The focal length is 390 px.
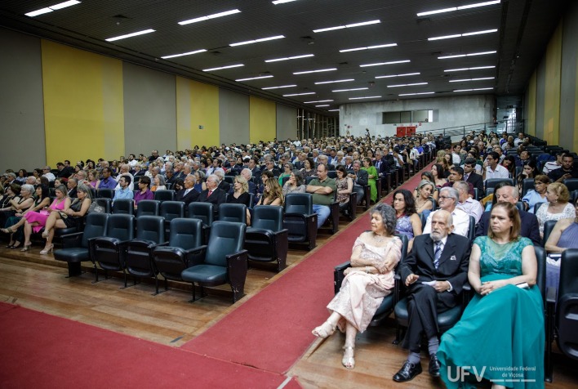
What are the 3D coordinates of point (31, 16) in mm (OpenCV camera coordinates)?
(-6264, -4318, 9500)

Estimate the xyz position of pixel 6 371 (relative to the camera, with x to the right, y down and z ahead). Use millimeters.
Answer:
(-1955, 1221, 2699)

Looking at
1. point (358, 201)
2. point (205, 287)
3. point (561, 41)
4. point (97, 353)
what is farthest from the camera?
point (561, 41)

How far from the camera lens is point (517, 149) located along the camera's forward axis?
916 centimetres

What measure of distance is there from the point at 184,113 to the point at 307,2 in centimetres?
956

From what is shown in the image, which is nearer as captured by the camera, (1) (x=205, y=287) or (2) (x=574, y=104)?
(1) (x=205, y=287)

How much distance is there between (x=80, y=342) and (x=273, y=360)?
1.59 m

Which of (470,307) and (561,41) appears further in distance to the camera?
(561,41)

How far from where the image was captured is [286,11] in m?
9.28

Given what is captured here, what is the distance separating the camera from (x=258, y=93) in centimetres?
2164

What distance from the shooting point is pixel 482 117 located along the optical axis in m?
24.5

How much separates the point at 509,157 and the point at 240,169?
18.5ft

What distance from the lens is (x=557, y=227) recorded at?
121 inches

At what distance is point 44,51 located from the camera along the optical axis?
36.7 feet

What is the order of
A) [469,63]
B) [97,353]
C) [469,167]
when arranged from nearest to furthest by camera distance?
[97,353] → [469,167] → [469,63]

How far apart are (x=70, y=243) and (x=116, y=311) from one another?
5.74 feet

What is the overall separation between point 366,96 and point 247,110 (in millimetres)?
7528

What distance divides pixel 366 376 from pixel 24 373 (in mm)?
2303

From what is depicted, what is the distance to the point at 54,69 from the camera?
37.7 feet

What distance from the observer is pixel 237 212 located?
4.73 meters

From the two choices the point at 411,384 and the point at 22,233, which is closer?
the point at 411,384

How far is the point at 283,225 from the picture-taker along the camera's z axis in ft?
16.9

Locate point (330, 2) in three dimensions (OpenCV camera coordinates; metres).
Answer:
(0.92, -4.31, 8.76)
